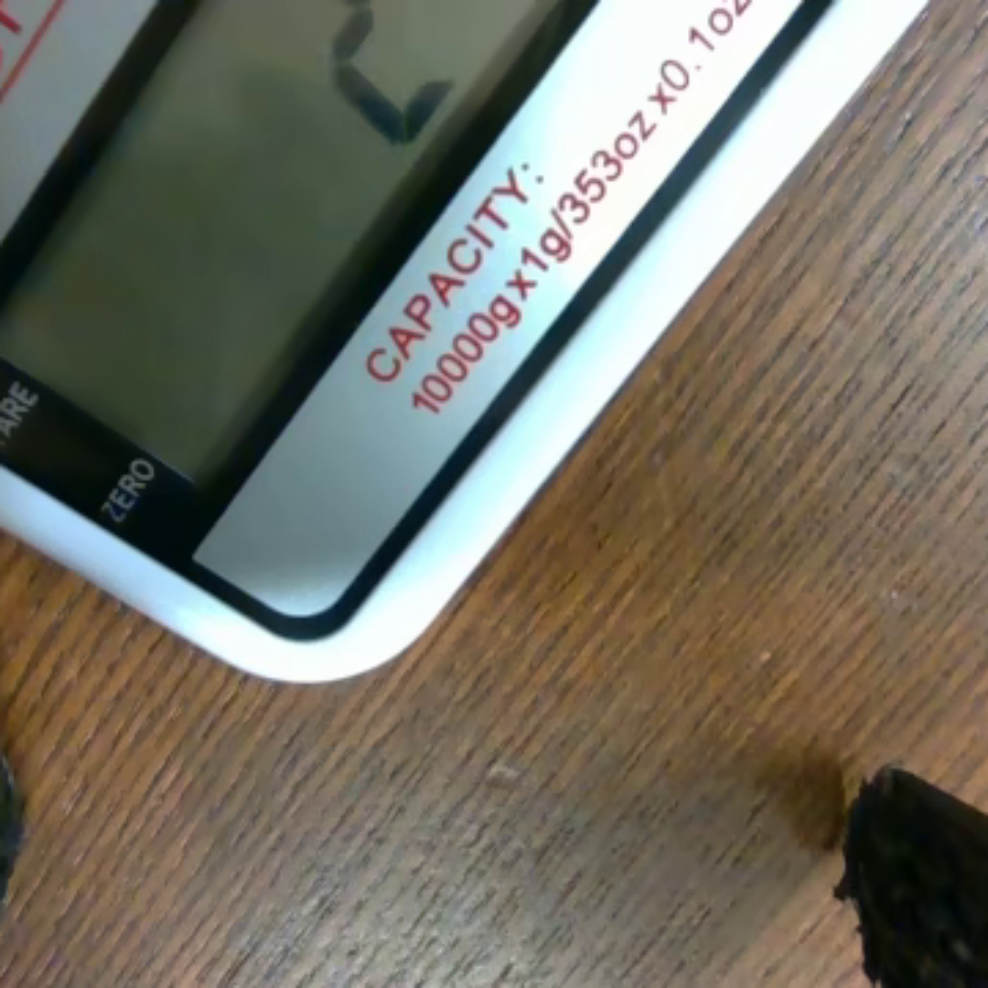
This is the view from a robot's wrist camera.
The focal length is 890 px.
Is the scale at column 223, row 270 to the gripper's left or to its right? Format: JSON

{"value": "left"}

